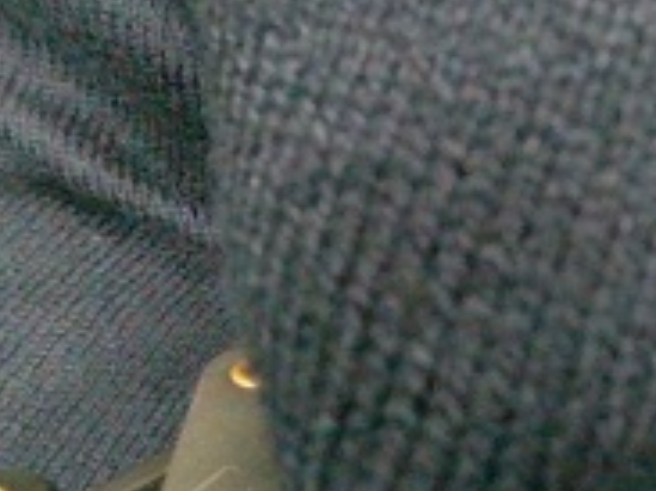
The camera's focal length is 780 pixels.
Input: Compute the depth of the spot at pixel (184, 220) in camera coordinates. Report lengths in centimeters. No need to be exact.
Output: 15 cm
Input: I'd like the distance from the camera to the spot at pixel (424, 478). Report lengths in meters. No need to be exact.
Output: 0.06 m
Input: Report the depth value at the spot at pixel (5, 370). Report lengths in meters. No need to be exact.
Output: 0.15 m
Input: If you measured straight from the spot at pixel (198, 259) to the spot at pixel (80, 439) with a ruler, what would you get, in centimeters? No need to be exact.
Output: 4 cm
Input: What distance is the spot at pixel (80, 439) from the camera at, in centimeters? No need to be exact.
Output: 14 cm
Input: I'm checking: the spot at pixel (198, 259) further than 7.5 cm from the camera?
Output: yep
